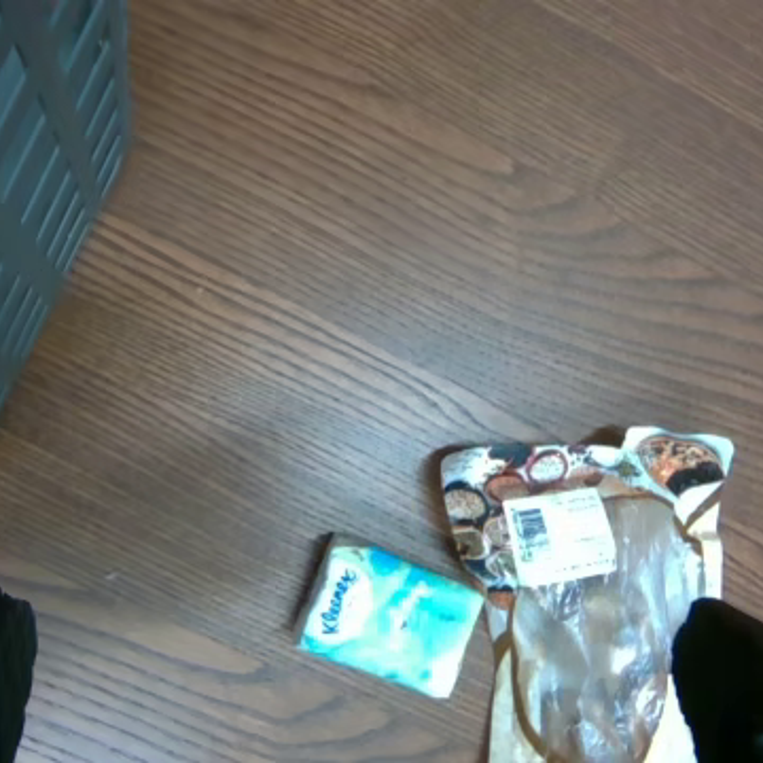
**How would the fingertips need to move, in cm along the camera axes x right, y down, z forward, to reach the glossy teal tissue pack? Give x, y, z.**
2.0, 7.1, 21.4

